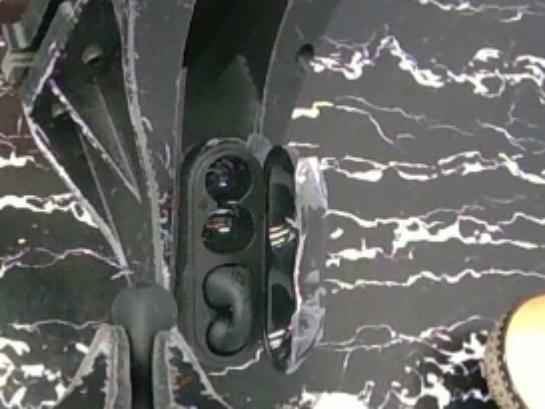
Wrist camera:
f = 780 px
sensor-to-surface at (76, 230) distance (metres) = 0.553
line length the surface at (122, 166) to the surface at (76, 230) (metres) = 0.335
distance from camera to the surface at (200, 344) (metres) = 0.228
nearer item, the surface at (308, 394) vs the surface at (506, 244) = surface at (308, 394)
